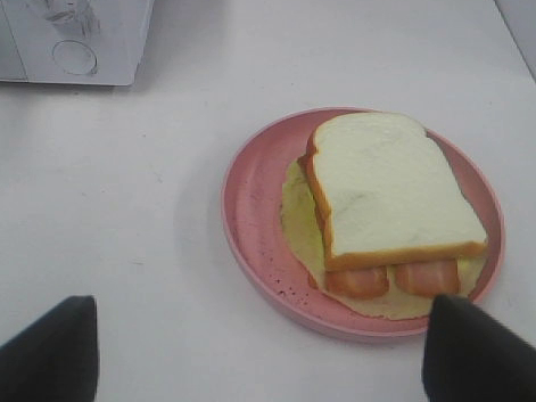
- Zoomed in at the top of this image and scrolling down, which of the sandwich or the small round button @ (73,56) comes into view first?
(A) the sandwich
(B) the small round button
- B
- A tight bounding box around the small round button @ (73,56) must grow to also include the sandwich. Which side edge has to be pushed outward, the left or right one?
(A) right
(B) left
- A
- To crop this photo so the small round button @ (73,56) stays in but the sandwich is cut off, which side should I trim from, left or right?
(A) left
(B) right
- B
